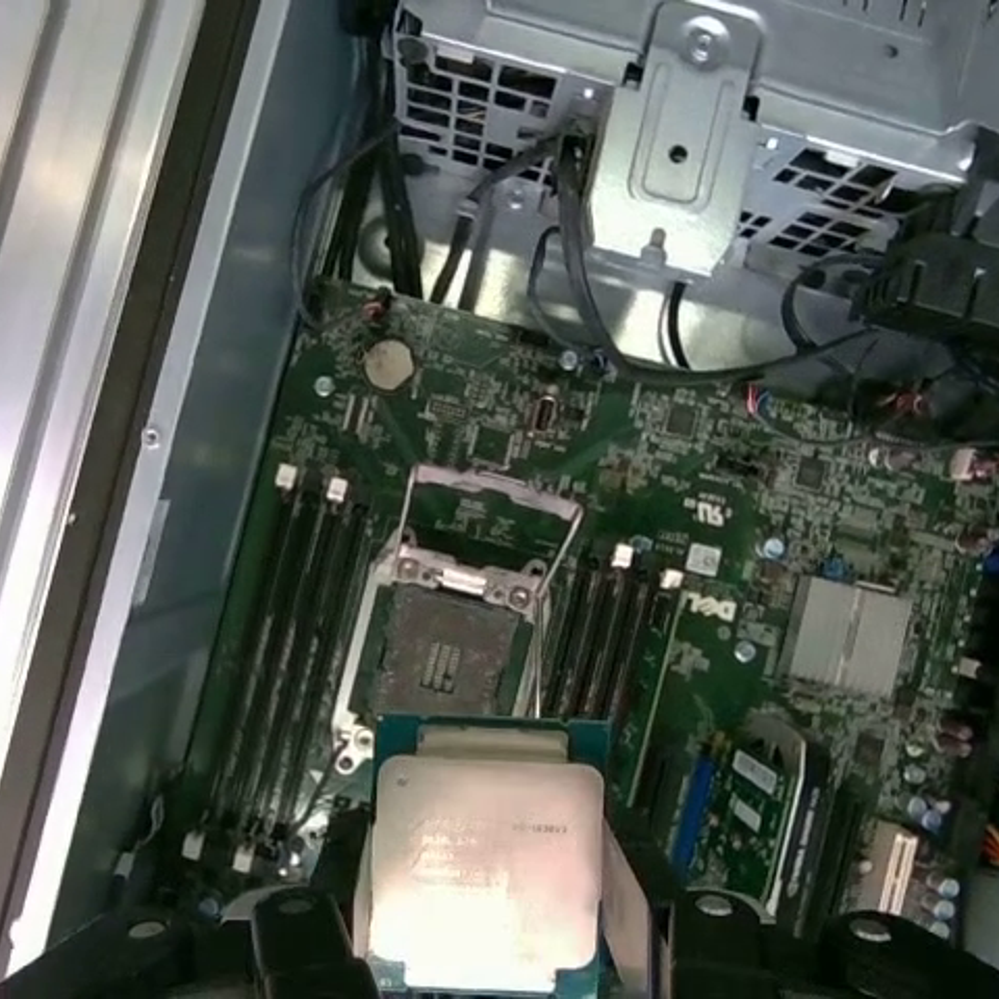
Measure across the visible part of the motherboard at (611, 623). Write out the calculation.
Actual size ≈ 30.6 cm
Opposite edges: (232, 581), (965, 663)
Size in pixels = √((965 − 232)² + (663 − 581)²) = 738 px
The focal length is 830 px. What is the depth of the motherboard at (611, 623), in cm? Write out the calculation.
Depth = focal length × actual size ÷ size in pixels = 830 × 30.6 ÷ 738 = 34.4 cm
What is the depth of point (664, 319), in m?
0.36
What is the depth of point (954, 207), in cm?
27.2
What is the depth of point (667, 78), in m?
0.26
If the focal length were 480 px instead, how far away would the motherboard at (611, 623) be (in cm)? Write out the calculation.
Depth = focal length × actual size ÷ size in pixels = 480 × 30.6 ÷ 738 = 19.9 cm
